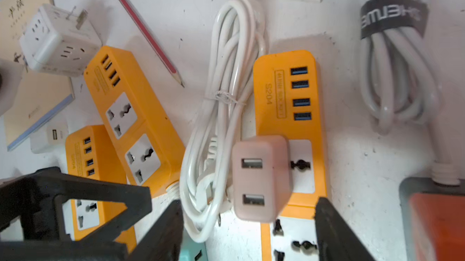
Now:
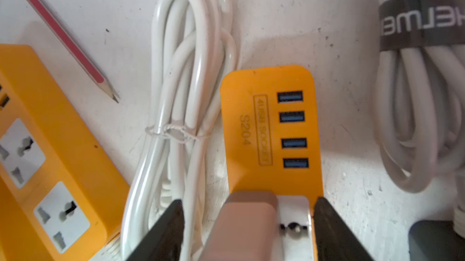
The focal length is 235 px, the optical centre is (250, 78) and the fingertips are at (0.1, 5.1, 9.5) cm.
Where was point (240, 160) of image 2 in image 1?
[264, 115]
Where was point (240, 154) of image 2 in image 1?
[265, 110]
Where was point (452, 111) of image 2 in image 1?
[409, 77]
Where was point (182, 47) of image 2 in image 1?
[230, 41]
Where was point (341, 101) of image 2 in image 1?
[341, 82]
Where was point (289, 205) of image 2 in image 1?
[297, 146]
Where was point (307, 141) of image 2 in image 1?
[310, 100]
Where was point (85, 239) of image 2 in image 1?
[156, 174]
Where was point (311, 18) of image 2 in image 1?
[319, 25]
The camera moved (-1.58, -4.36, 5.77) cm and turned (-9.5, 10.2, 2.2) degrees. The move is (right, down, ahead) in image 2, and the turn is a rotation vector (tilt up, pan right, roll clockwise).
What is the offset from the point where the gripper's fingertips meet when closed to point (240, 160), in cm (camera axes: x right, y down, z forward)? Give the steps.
Same point in image 1: (264, 115)
Lens distortion: small
With the camera's turn undone = (264, 115) rotated by (9.5, -10.2, -2.2) degrees = (223, 76)
Shift in y = 76 - 160 = -84 px
Pixels from centre = 76 - 78 = -2 px
Depth = (focal length * move down - pixels from centre * move ahead) / shift = (235 * (-4.36) - (-2) * 5.77) / (-84) = (-1024.6 - (-11.54)) / (-84) = -1013.06 / (-84) = 12.1 cm
Right of the camera ~ -0.5 cm
Down from the camera ~ 3.9 cm
Offset = (right, down, depth) - fingertips = (-0.5, 3.9, 12.1) - (0.1, 5.1, 9.5) = (-0.6, -1.2, 2.6) cm
Would the fingertips close on that exact spot? no
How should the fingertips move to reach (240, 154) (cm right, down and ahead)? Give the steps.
Same point in image 1: (265, 110)
Lens distortion: small
With the camera's turn undone = (265, 110) rotated by (9.5, -10.2, -2.2) degrees = (223, 71)
Shift in y = 71 - 154 = -83 px
Pixels from centre = 71 - 78 = -7 px
Depth = (focal length * move down - pixels from centre * move ahead) / shift = (235 * (-4.36) - (-7) * 5.77) / (-83) = (-1024.6 - (-40.39)) / (-83) = -984.21 / (-83) = 11.9 cm
Right of the camera ~ -0.5 cm
Down from the camera ~ 3.5 cm
Offset = (right, down, depth) - fingertips = (-0.5, 3.5, 11.9) - (0.1, 5.1, 9.5) = (-0.6, -1.6, 2.4) cm
Would the fingertips close on that exact spot? no
